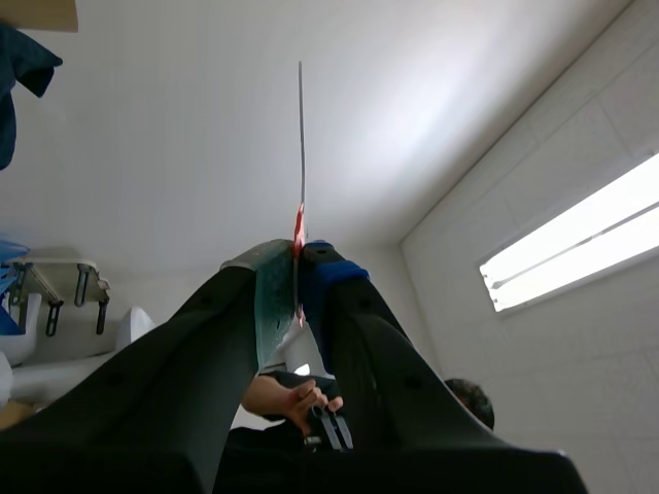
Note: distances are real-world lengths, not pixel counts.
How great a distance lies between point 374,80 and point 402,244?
1646mm

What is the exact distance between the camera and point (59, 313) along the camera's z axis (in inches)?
90.41

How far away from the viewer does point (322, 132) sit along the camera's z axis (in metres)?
1.541

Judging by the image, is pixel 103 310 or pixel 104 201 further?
pixel 103 310

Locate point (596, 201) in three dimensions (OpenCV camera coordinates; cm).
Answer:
(94.2, -15.7, 143.8)

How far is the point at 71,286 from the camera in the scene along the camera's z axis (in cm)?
214.0

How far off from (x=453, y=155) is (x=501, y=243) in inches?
18.86

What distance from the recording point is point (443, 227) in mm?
2360

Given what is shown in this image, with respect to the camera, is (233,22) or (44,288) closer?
(233,22)

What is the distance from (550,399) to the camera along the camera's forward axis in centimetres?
180.3

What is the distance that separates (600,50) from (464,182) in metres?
0.857

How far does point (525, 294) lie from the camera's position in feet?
6.013

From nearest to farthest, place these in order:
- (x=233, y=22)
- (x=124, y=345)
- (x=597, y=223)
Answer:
(x=233, y=22), (x=597, y=223), (x=124, y=345)

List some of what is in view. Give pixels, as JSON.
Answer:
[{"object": "thin white disc paddle", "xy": [301, 144]}]

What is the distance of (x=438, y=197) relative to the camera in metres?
2.292

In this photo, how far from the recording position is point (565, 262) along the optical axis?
160.6 centimetres

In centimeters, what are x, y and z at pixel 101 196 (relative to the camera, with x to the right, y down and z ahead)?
(-93.5, -19.5, 159.2)

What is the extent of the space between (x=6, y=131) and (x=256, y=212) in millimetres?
1426
